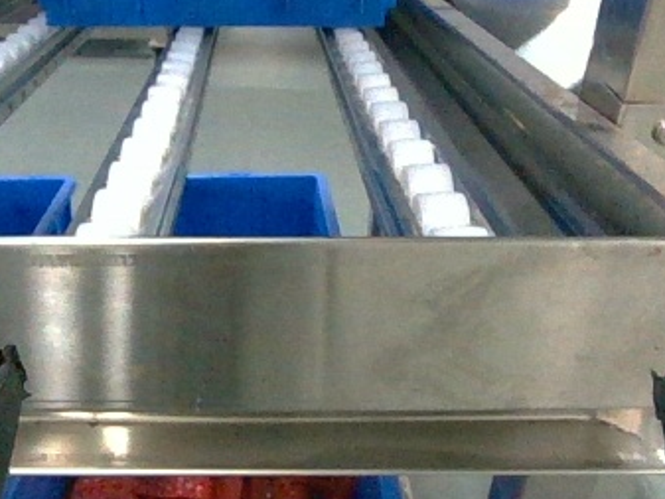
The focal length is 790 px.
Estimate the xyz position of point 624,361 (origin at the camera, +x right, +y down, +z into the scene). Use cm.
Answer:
(9.8, 3.7, 28.1)

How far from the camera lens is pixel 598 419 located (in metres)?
0.302

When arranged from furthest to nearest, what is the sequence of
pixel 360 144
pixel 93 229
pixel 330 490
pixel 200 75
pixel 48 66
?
pixel 330 490 → pixel 48 66 → pixel 200 75 → pixel 360 144 → pixel 93 229

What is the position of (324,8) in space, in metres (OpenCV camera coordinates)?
(-0.007, -0.215, 0.697)

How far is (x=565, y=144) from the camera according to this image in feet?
1.254

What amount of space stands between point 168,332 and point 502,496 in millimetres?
397

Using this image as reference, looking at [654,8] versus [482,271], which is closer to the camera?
[482,271]

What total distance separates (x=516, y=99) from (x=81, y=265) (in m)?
0.287

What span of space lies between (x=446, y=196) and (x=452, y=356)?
0.100m

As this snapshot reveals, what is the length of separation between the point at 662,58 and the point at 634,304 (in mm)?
150

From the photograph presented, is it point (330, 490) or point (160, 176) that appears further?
point (330, 490)

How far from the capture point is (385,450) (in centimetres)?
29.7

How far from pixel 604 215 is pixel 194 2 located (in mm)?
465

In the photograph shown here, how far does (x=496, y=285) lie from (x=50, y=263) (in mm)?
144

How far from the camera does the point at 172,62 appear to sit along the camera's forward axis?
58.3cm

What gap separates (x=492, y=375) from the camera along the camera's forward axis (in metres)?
0.281

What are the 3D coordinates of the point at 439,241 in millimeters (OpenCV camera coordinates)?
(33, -3, 258)

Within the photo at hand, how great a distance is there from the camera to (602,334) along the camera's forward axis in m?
0.275

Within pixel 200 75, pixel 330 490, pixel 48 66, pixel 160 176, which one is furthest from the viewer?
pixel 330 490

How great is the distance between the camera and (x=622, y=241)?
261mm

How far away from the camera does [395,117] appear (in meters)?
0.481

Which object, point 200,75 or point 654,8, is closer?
point 654,8

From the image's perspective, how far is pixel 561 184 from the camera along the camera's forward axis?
1.308 feet
